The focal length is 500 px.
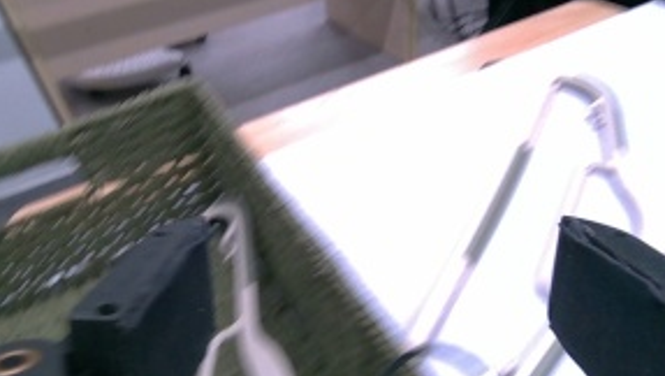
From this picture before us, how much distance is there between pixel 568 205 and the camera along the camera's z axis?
1.270 feet

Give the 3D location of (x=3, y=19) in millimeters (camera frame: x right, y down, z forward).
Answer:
(-747, -381, 1156)

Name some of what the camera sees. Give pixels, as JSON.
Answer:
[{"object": "basket wall", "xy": [302, 265]}]

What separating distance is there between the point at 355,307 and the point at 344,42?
6.375 ft

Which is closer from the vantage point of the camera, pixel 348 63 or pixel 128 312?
pixel 128 312

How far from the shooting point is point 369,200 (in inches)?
16.19

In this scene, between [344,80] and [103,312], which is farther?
[344,80]

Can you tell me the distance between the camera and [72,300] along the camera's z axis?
348 millimetres

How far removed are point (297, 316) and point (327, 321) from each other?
0.225ft

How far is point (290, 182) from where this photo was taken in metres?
0.440

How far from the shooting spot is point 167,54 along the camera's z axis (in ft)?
6.117

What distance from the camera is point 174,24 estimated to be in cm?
139.4

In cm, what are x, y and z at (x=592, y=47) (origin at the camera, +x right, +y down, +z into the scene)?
(29.5, -15.9, 58.0)

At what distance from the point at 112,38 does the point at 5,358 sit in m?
1.435

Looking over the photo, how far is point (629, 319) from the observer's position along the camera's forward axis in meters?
0.076

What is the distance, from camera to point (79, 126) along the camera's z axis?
0.312m

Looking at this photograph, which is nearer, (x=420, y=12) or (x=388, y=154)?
(x=388, y=154)

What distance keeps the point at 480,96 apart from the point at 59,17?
3.731 feet
